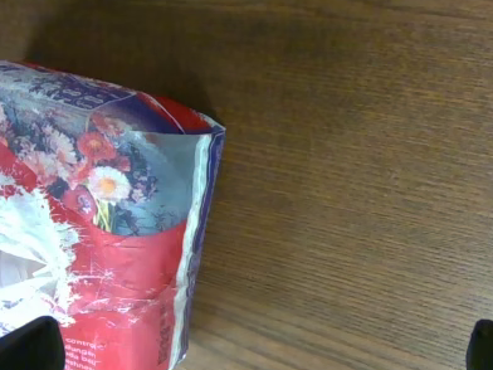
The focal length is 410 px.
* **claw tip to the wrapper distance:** 0.092 m
